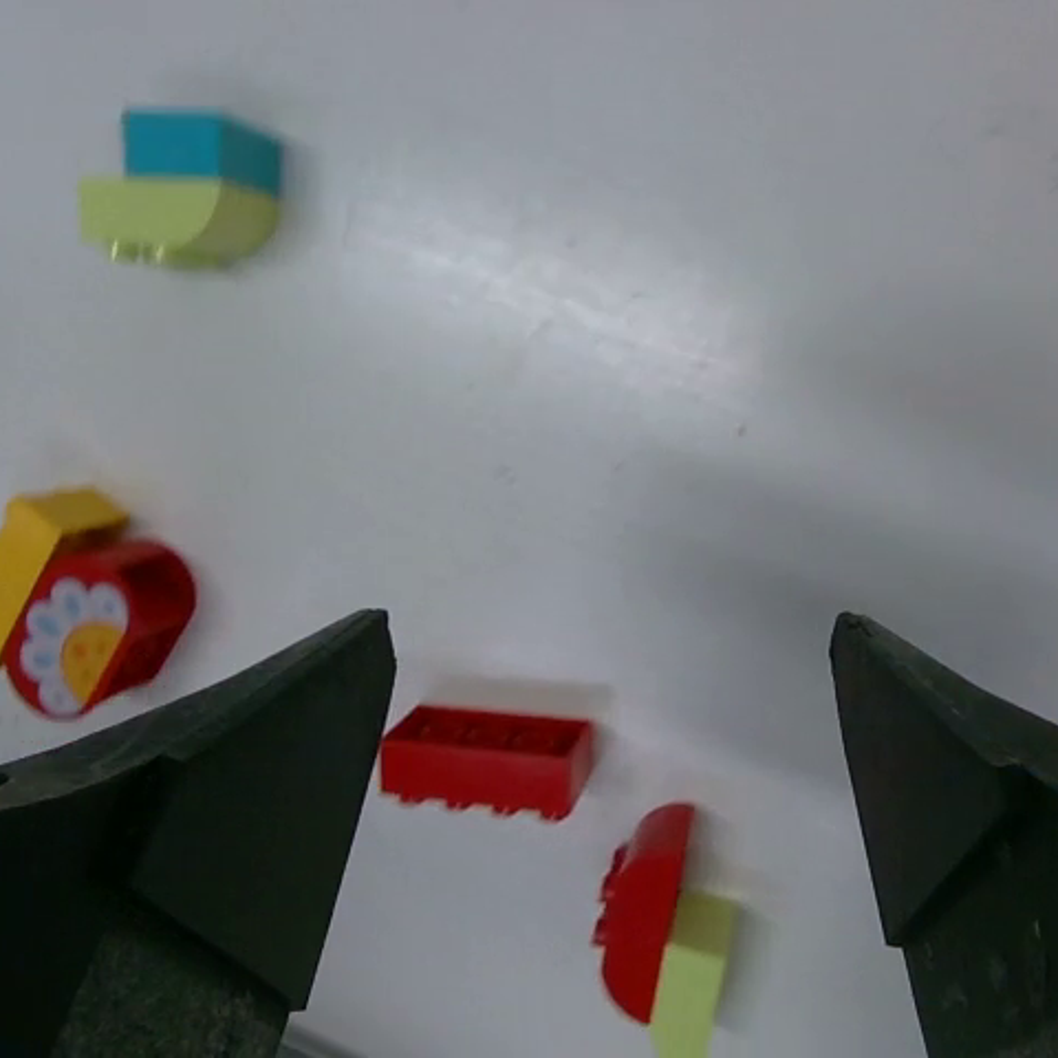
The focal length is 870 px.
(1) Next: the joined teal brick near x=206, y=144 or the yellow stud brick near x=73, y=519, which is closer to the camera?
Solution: The joined teal brick.
